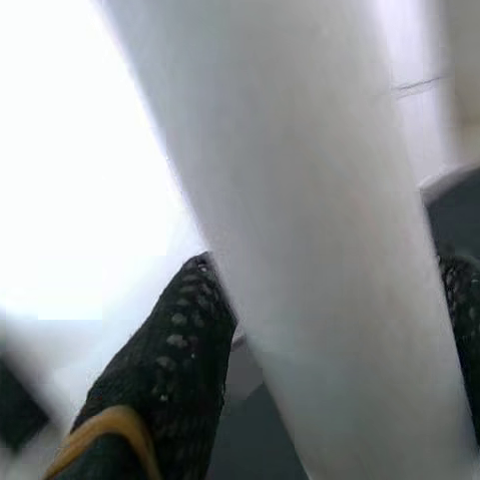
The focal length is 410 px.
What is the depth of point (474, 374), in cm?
6.6
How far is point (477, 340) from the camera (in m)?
0.07
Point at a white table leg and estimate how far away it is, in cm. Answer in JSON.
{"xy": [305, 250], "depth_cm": 5.3}
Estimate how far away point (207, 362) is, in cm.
6.5
